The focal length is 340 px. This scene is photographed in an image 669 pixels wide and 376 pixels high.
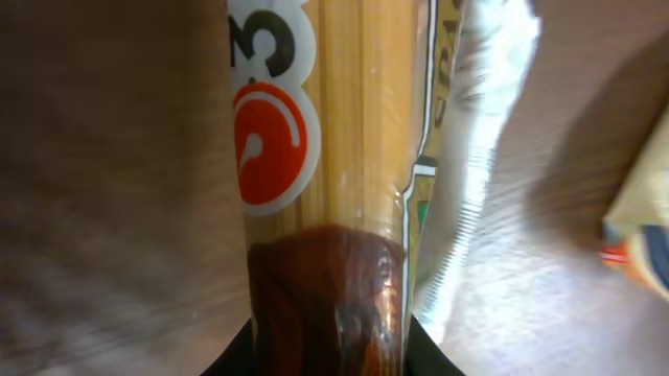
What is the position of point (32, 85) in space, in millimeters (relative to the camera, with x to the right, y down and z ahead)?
(-149, -52, 166)

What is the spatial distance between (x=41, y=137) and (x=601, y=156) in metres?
0.353

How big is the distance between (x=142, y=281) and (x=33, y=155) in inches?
3.34

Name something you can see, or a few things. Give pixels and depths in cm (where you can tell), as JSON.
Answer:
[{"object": "pack", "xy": [324, 157]}, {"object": "tube", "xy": [480, 157], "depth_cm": 22.5}]

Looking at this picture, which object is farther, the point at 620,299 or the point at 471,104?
the point at 620,299

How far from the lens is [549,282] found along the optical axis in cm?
25.4

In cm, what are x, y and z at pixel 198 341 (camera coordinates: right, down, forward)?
(-8.3, 9.2, 20.4)

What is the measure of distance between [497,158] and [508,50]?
69 millimetres

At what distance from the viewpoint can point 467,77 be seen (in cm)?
21.4

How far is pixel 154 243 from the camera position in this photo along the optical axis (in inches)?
7.47

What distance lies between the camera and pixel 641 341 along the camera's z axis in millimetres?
284

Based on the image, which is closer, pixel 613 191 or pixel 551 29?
pixel 551 29

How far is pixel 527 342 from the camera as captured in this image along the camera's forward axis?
25.8cm

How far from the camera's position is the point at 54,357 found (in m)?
0.188

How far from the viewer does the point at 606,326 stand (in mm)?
273

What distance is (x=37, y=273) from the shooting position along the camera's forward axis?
7.05 inches

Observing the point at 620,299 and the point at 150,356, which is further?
the point at 620,299

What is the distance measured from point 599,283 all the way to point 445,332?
0.135 metres
